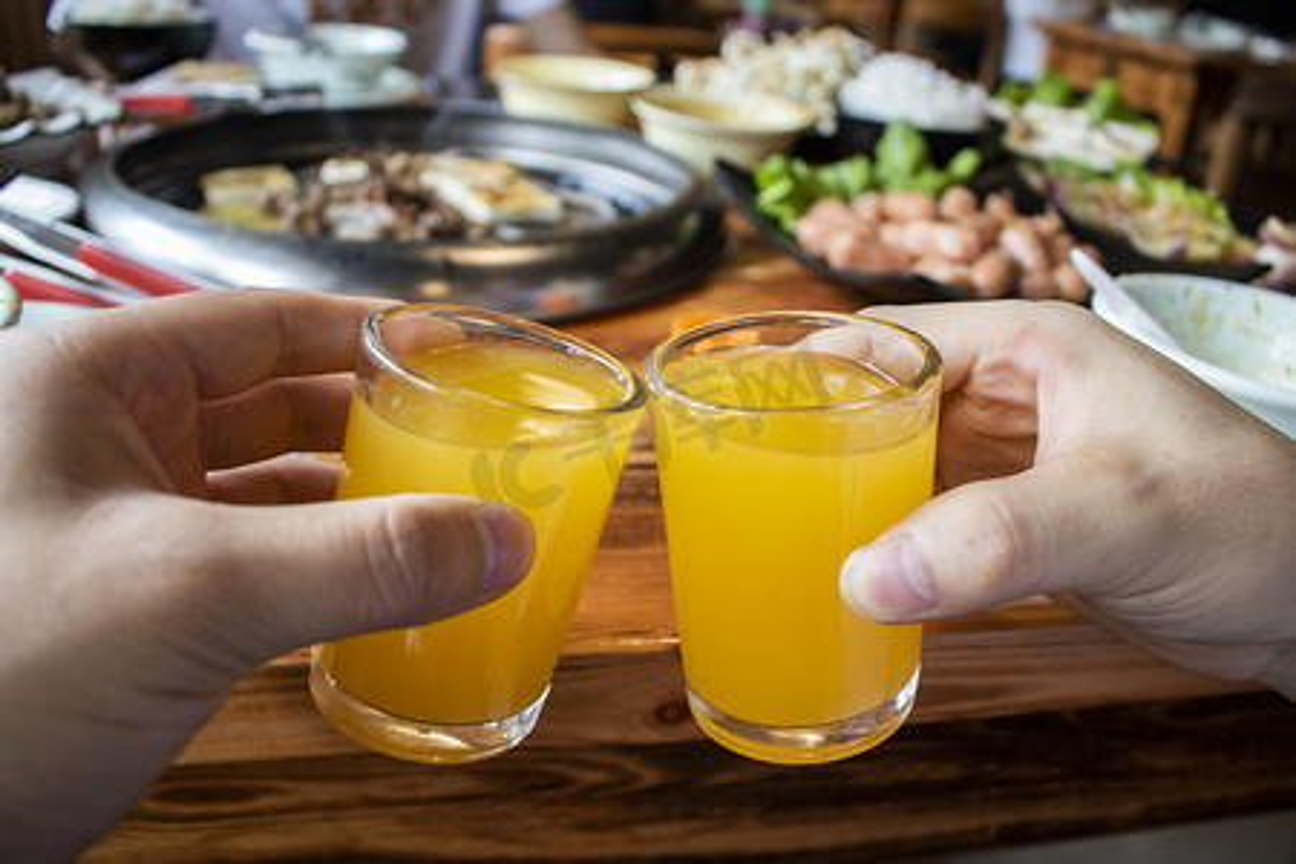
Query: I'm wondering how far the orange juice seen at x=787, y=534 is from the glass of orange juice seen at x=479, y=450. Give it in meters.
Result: 0.062 meters
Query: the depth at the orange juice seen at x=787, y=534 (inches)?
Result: 11.9 inches
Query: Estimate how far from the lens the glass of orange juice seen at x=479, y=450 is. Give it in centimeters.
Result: 29.1 centimeters
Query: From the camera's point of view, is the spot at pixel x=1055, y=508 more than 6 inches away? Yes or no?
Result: yes
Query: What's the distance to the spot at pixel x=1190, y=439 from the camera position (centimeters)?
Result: 32.6 centimeters
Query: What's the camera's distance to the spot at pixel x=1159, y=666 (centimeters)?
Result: 35.9 centimeters
